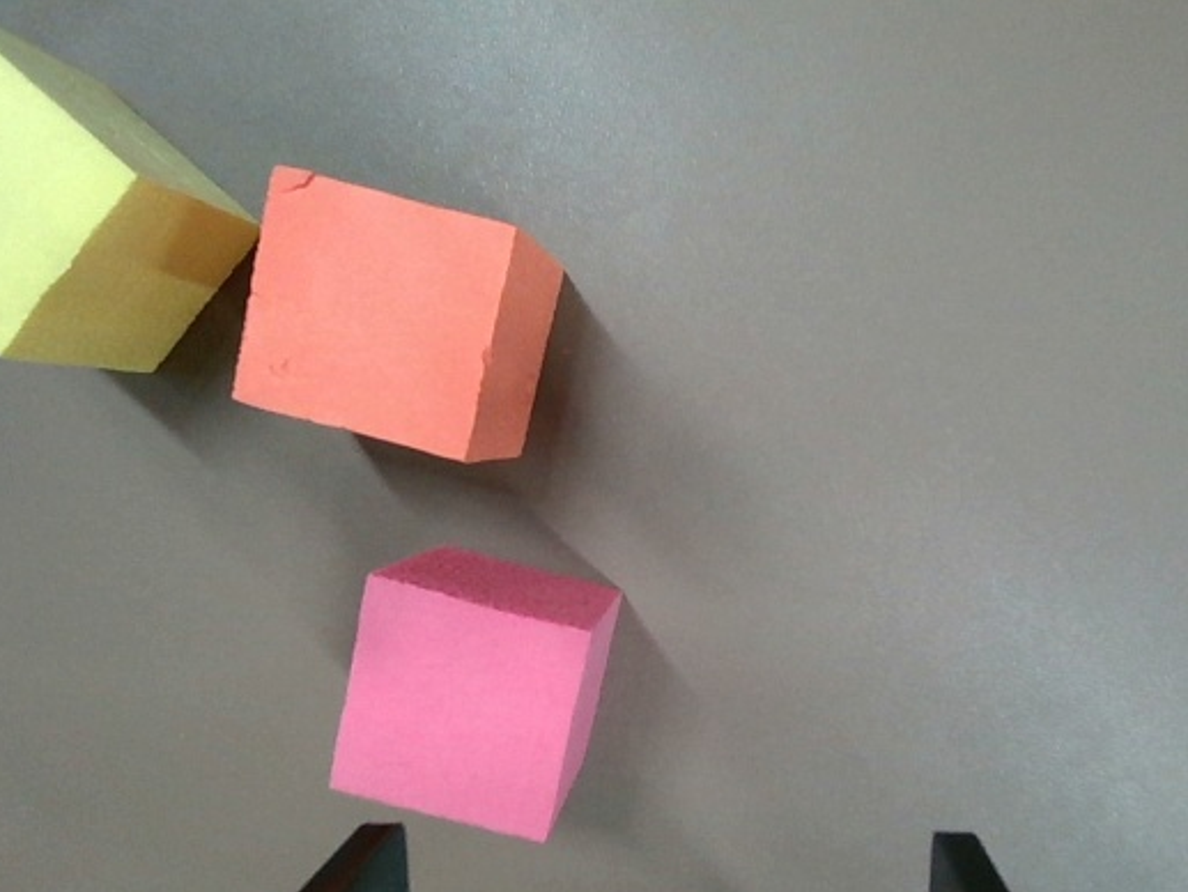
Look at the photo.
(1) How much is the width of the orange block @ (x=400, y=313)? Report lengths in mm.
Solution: 77
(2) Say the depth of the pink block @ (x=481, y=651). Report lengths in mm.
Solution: 227
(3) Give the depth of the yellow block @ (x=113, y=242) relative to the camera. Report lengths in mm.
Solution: 226
